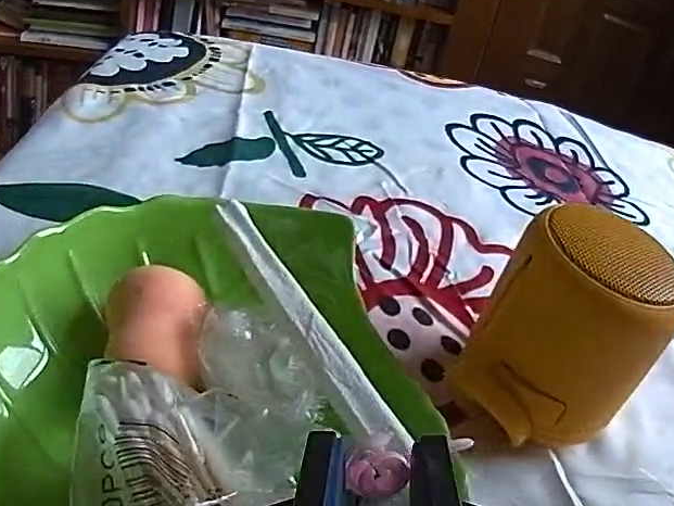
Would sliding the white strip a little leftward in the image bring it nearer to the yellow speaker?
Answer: no
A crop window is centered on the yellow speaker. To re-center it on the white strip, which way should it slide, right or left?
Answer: left
